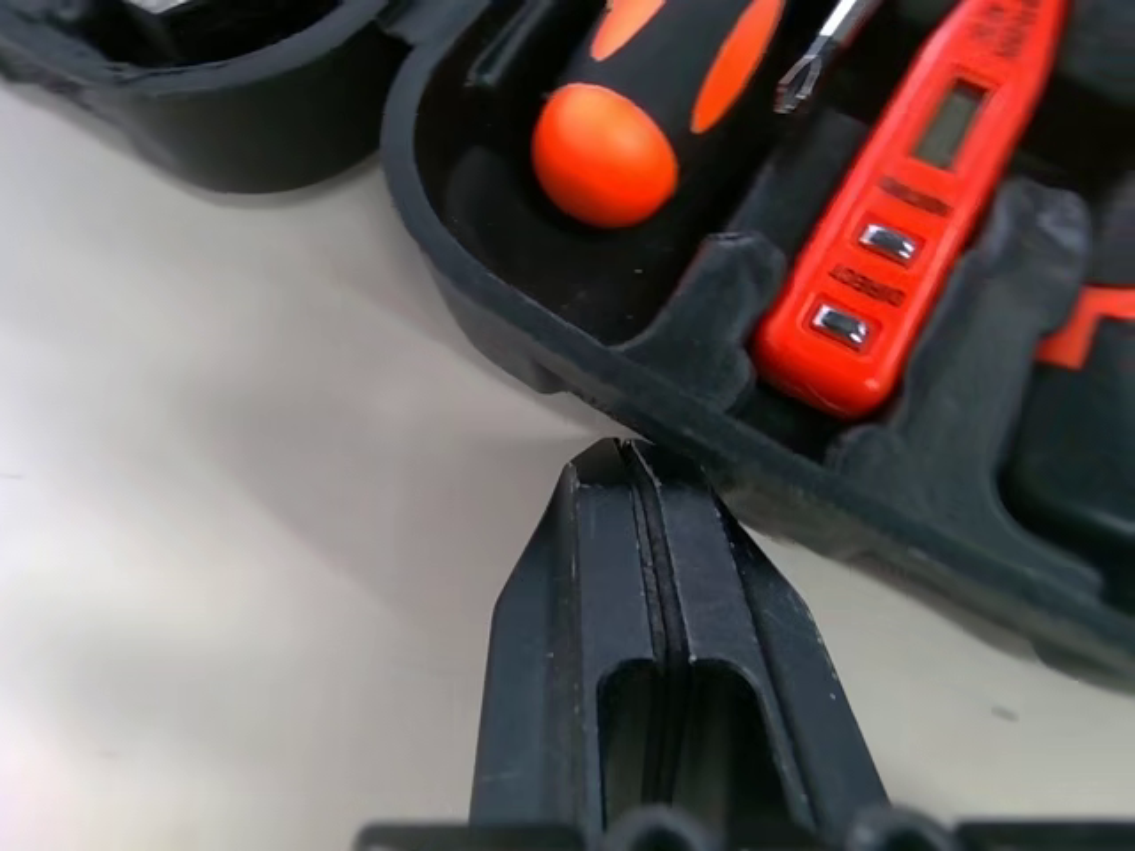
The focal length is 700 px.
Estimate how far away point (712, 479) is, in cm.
8.6
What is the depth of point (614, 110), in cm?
9.3
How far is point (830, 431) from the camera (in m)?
0.095
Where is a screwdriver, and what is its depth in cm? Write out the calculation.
Position in the image: (664, 70)
Edges: (581, 47), (713, 130)
Span in pixels = √((713 − 581)² + (130 − 47)²) = 156 px
Actual span ≈ 2.2 cm
Depth = focal length × actual span ÷ span in pixels = 700 × 2.2 ÷ 156 = 9.9 cm
